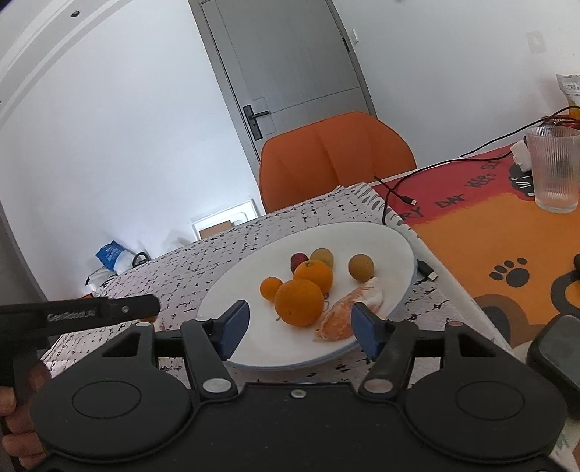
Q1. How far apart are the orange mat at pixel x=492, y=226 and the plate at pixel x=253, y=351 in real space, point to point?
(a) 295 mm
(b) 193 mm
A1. a

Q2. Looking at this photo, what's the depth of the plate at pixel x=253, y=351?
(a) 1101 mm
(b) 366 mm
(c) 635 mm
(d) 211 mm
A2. d

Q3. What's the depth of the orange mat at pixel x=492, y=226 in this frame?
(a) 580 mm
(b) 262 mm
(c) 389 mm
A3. b

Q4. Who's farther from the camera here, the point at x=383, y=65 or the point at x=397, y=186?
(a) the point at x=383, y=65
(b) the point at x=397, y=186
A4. a

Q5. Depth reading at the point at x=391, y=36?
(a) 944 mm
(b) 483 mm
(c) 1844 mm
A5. a

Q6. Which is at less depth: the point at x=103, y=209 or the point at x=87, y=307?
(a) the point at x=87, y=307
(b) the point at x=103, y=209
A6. a

